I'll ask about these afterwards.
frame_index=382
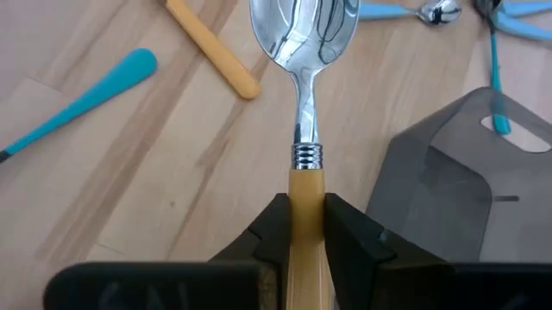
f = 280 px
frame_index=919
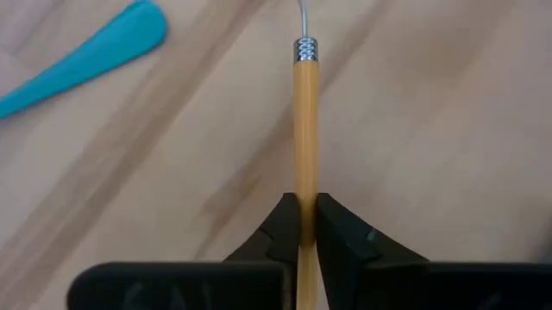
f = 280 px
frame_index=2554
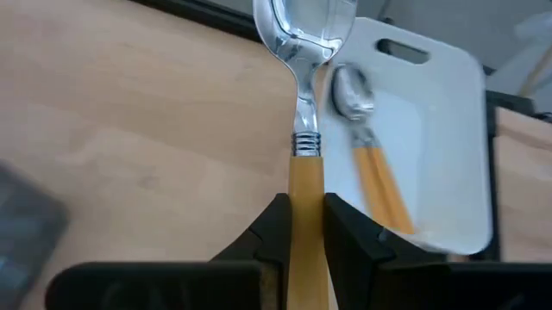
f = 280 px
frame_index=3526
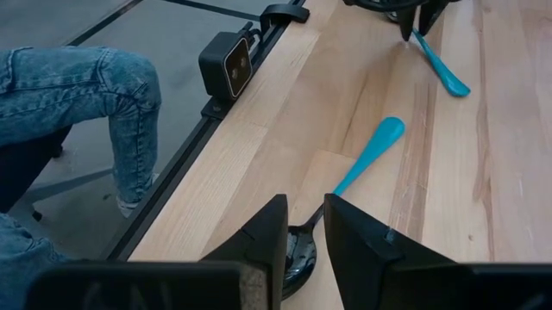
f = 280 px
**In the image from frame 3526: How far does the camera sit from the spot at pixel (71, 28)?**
1.754 metres.

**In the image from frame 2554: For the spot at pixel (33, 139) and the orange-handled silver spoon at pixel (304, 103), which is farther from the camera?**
The spot at pixel (33, 139).

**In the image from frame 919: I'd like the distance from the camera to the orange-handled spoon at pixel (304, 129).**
0.104 metres.

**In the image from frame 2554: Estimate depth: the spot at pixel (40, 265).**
0.216 metres.

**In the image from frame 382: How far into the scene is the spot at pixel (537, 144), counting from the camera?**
0.227 metres.

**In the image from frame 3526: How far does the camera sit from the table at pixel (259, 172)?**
0.230 metres.

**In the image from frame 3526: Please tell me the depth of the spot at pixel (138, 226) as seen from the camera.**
0.205 metres.

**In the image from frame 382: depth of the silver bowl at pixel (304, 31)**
0.102 metres.

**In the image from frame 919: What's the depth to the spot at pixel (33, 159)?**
0.126 metres.

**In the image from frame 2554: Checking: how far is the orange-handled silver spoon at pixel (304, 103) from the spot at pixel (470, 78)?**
0.248 metres.

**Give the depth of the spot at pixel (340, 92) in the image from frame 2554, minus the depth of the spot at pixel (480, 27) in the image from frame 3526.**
-0.060 metres.

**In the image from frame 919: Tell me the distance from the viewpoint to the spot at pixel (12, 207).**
0.125 metres.

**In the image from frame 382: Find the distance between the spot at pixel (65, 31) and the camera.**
0.199 metres.

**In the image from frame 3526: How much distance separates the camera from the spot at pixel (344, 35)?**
0.342 metres.

